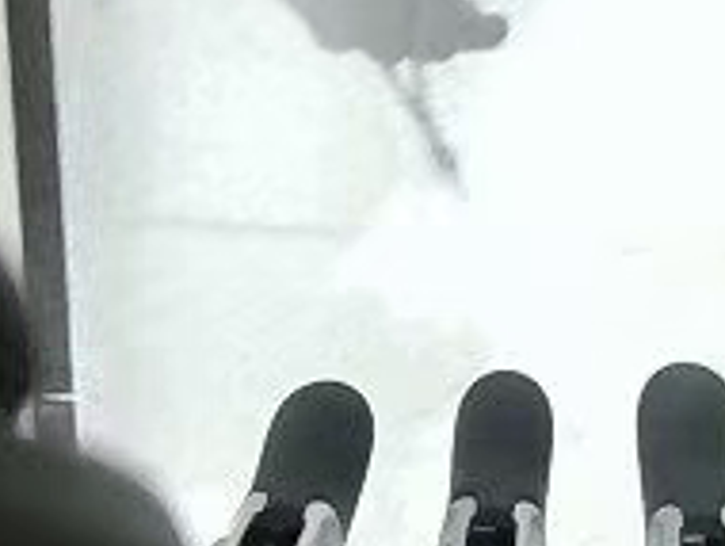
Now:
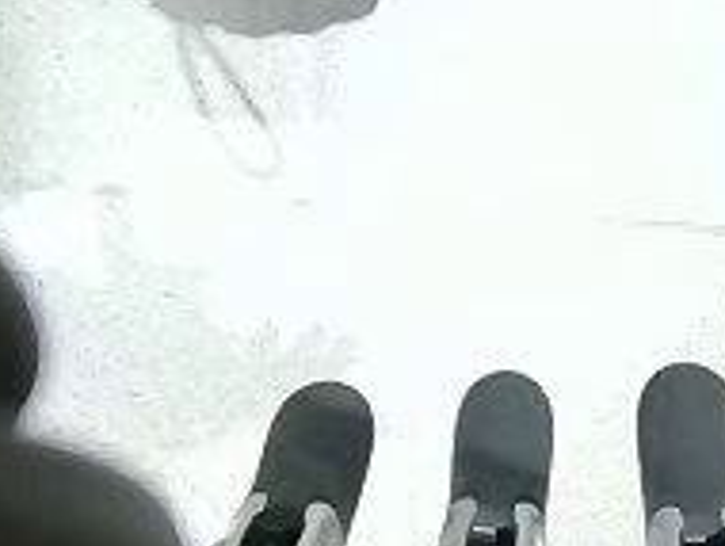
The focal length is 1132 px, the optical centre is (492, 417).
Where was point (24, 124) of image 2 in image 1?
[149, 164]
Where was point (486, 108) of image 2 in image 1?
[582, 143]
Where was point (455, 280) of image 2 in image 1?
[551, 311]
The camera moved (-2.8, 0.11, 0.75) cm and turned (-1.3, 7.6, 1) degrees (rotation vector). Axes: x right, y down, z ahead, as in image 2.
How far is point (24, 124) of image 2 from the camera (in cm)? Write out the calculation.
Same point in image 1: (149, 164)
Lens distortion: small
With the camera's turn undone = (149, 164) rotated by (1.3, -7.6, -1) degrees = (-30, 131)
Parallax in x = -30 - 24 = -54 px
Pixels from centre = -30 - 492 = -522 px
Depth = (focal length * move right - pixels from centre * move ahead) / parallax = (1132 * (-2.8) - (-522) * 0.75) / (-54) = (-3169.6 - (-391.5)) / (-54) = -2778.1 / (-54) = 51.4 cm
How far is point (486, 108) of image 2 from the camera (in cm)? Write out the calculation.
Same point in image 1: (582, 143)
Lens distortion: small
With the camera's turn undone = (582, 143) rotated by (1.3, -7.6, -1) degrees = (427, 116)
Parallax in x = 427 - 486 = -59 px
Pixels from centre = 427 - 492 = -65 px
Depth = (focal length * move right - pixels from centre * move ahead) / parallax = (1132 * (-2.8) - (-65) * 0.75) / (-59) = (-3169.6 - (-48.75)) / (-59) = -3120.85 / (-59) = 52.9 cm
